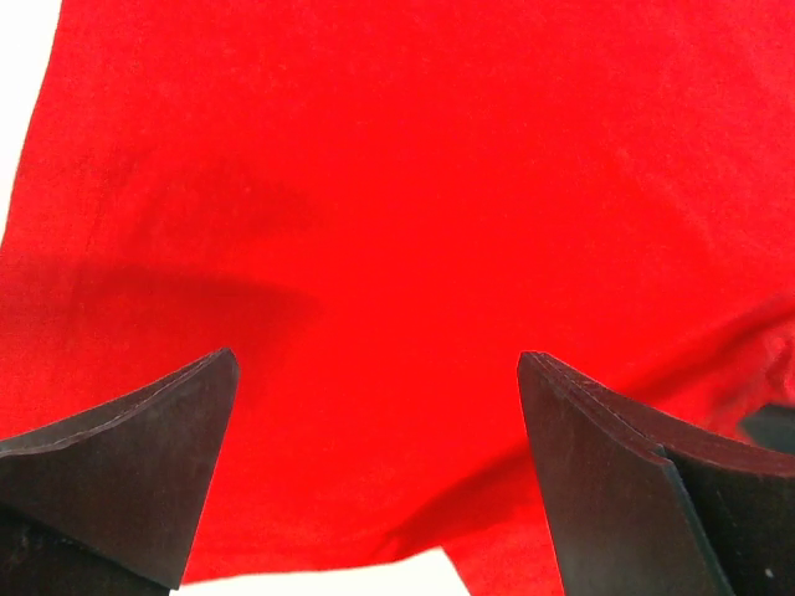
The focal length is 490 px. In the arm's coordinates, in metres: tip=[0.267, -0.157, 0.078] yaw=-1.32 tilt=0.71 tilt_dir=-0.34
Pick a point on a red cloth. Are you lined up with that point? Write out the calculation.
Red cloth: at (381, 199)
Where the gripper would land, going straight down: (319, 306)
Error right in the image ≈ 0.029 m
Error up in the image ≈ 0.043 m
Image right, in the arm's axes = (cos(yaw), sin(yaw)) = (cos(-1.32), sin(-1.32)) = (0.248, -0.969)
Image up, in the arm's axes = (-sin(yaw), cos(yaw)) = (0.969, 0.248)
Move = error right × image right + error up × image up = 0.029 × (0.248, -0.969) + 0.043 × (0.969, 0.248) = (0.049, -0.017) m
Target = tip + move = (0.267, -0.157) + (0.049, -0.017) = (0.316, -0.174) m
Length of the move = √(0.049² + (-0.017)²) = 0.052 m
Lined up (within 0.02 m)? 0.052 ≥ 0.02, so no
